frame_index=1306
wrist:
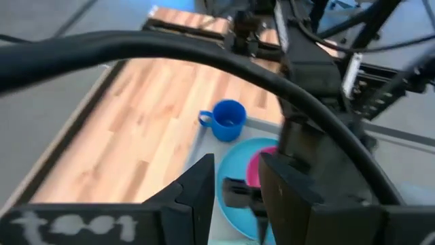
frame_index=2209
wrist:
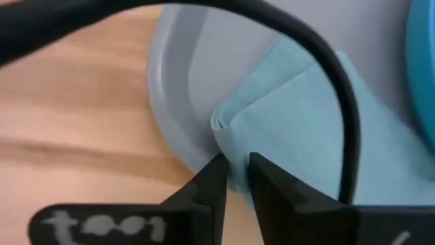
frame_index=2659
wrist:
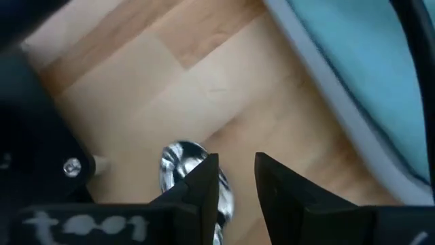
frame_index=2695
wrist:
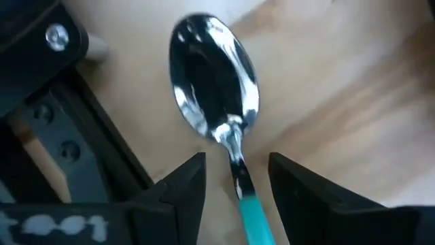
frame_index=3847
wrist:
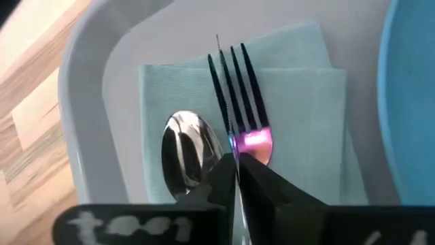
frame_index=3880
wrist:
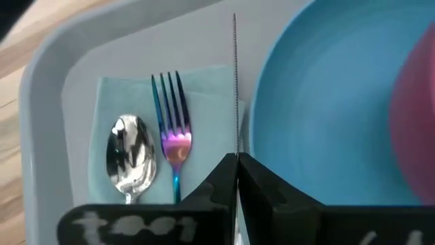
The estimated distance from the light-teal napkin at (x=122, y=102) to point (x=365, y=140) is 18.4 cm.
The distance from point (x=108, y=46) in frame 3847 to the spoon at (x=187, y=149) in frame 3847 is 10.7 cm.
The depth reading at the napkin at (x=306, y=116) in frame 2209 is 13.6 cm.
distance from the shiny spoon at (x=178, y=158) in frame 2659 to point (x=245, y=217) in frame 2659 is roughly 5.4 cm
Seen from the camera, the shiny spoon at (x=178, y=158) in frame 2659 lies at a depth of 12.2 cm.
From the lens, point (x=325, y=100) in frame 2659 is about 13.8 cm away.
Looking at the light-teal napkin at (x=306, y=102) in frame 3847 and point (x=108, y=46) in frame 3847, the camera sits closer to the light-teal napkin at (x=306, y=102) in frame 3847.
